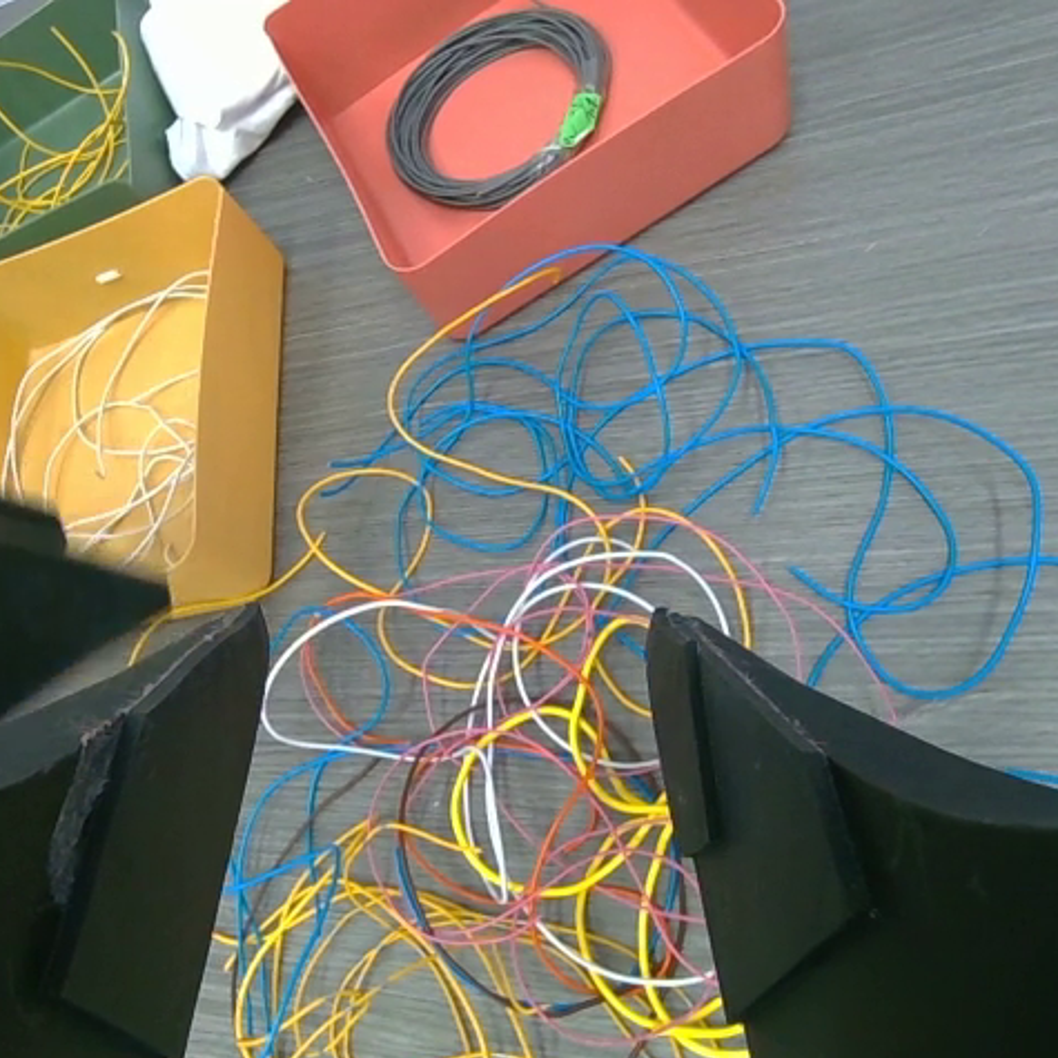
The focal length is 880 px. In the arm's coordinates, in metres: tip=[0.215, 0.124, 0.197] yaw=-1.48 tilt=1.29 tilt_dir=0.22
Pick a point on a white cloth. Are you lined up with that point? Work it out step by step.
White cloth: pixel (230, 90)
Where the gripper would land if it went straight down: (675, 770)
Gap right in the picture ≈ -0.204 m
Gap up in the picture ≈ 0.367 m
Picture right, in the arm's axes = (cos(yaw), sin(yaw)) = (cos(-1.48), sin(-1.48)) = (0.091, -0.996)
Picture up, in the arm's axes = (-sin(yaw), cos(yaw)) = (0.996, 0.091)
Move = gap right * picture right + gap up * picture up = -0.204 * (0.091, -0.996) + 0.367 * (0.996, 0.091) = (0.347, 0.237) m
New position = tip + move = (0.215, 0.124) + (0.347, 0.237) = (0.562, 0.361) m
Length of the move = sqrt(0.347^2 + 0.237^2) = 0.420 m
Lined up (within 0.02 m)? 0.420 >= 0.02, so no
